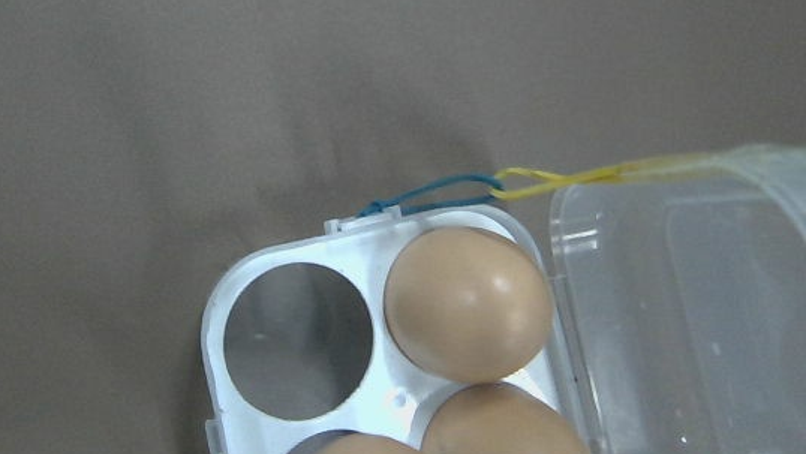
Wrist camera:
Grasp planning: width of the egg at <468, 303>? (in m) Use a full sentence.
The breadth of the egg at <468, 303> is about 0.04 meters.
what is distance of the egg at <468, 303> to the camera
(in m) Use a full sentence.
The range from the camera to the egg at <468, 303> is 0.18 meters.
